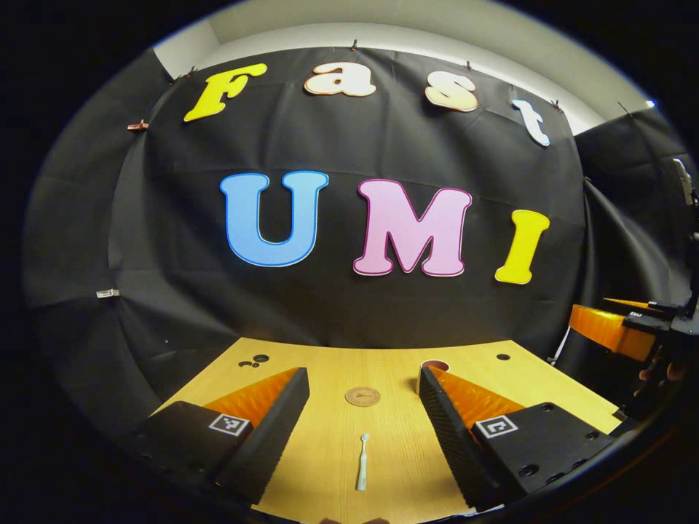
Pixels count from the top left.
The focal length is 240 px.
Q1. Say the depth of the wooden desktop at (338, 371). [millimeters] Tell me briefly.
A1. It's 618 mm away.

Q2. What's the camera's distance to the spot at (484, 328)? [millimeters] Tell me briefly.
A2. 736 mm, roughly.

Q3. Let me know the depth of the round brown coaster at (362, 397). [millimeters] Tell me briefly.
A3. 493 mm, roughly.

